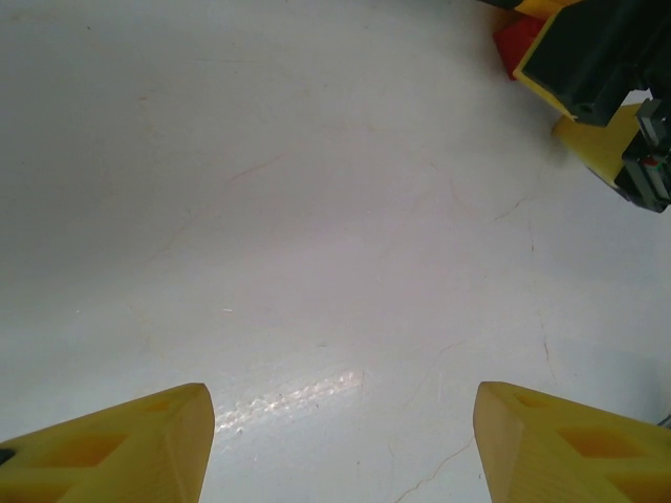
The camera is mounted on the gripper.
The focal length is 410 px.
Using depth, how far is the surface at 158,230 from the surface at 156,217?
Estimated: 5 mm.

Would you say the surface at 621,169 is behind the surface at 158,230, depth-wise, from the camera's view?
yes

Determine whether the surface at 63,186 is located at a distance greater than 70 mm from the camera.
yes

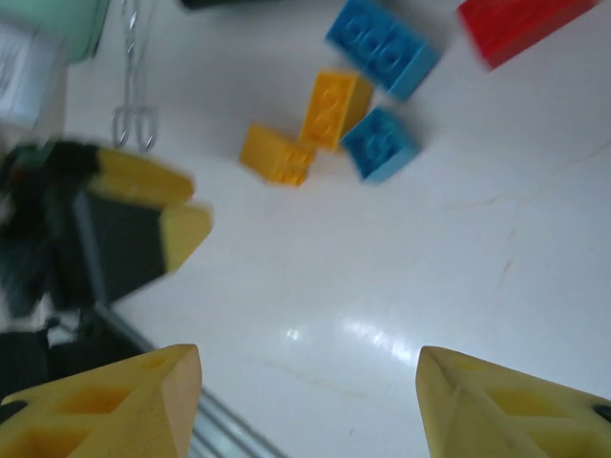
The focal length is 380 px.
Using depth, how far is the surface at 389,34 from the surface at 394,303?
Estimated: 157 mm.

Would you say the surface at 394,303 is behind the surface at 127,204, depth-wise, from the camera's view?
yes

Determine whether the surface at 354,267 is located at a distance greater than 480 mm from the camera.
no

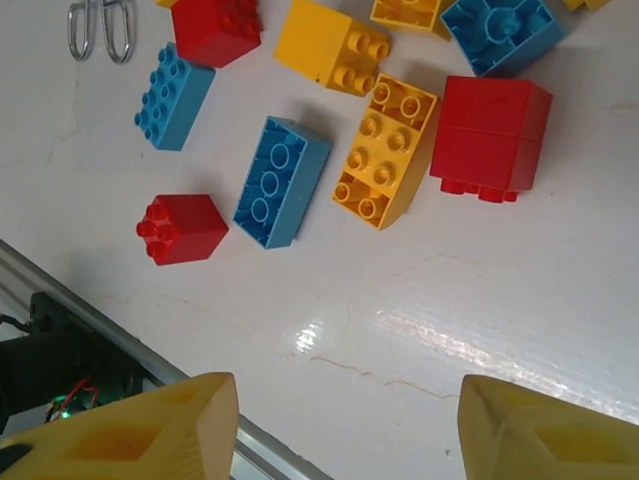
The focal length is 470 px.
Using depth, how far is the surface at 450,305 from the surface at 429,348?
Estimated: 24 mm.

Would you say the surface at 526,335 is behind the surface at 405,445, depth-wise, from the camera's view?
no

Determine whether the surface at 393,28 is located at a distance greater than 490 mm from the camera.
no

